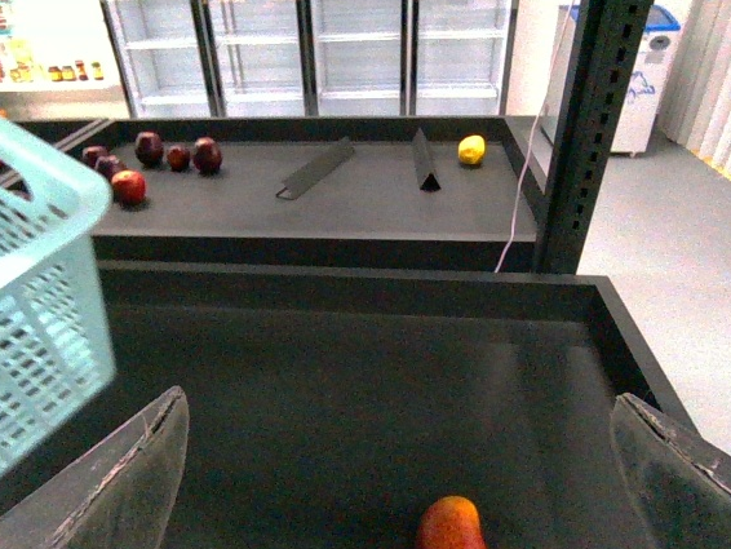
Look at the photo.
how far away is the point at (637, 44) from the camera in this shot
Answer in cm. That's 61 cm.
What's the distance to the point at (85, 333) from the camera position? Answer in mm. Maybe 368 mm.
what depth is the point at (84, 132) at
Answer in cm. That's 147 cm.
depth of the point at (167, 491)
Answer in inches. 3 in from the camera.
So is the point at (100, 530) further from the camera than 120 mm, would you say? no
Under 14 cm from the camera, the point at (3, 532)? yes
